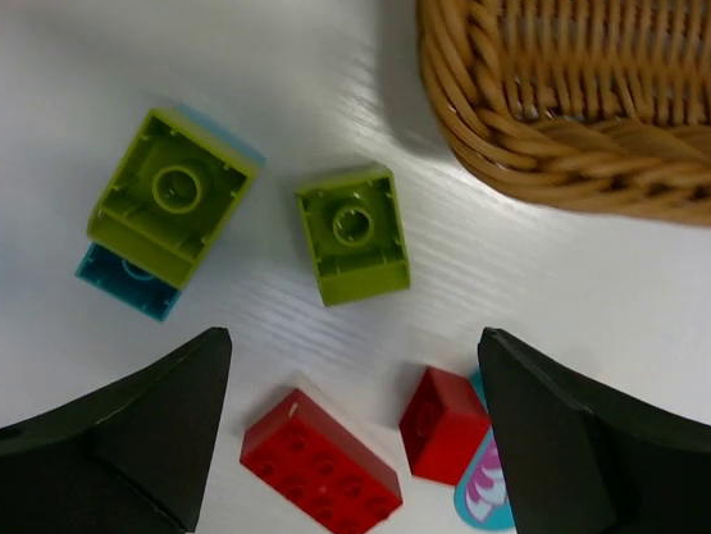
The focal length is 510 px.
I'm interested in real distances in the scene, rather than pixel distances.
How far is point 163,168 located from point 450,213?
0.330ft

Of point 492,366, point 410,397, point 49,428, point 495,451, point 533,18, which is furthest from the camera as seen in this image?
point 410,397

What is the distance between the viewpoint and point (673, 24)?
16.5cm

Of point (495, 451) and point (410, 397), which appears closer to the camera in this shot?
point (495, 451)

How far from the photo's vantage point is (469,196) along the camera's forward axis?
186mm

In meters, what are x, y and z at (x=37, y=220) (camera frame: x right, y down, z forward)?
(-0.111, -0.016, 0.176)

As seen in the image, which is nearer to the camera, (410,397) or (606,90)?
(606,90)

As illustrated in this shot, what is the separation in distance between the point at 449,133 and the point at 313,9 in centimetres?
7.5

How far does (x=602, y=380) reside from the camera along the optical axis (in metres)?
0.217

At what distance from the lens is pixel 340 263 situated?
17.8 cm

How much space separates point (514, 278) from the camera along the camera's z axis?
19.8cm

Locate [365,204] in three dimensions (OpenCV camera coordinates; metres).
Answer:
(0.004, -0.021, 0.170)

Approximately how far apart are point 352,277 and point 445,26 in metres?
0.089

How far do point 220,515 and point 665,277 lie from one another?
216mm

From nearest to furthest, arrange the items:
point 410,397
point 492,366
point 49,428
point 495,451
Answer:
point 49,428, point 492,366, point 495,451, point 410,397

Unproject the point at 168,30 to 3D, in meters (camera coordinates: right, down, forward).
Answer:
(-0.060, -0.076, 0.160)

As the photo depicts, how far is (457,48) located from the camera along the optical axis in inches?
4.43

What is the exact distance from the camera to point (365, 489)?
7.93 inches

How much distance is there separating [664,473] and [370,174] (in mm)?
121

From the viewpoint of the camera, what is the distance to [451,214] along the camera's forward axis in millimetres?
187

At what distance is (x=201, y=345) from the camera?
5.03 inches

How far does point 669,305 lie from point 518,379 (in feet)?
0.436

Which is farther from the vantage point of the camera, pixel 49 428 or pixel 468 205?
pixel 468 205
